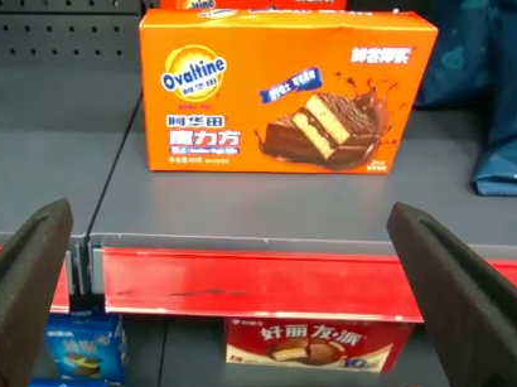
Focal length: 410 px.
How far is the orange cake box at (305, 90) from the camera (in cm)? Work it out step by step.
True span ~ 17.8 cm
Edges: (144, 89), (415, 92)
Span in pixels = sqrt((415 - 144)**2 + (92 - 89)**2) = 271 px
Distance from the camera = focal length * true span / span in pixels = 410 * 17.8 / 271 = 26.9 cm
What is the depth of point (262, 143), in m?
0.289
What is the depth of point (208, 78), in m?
0.258
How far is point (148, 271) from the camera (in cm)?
25.0
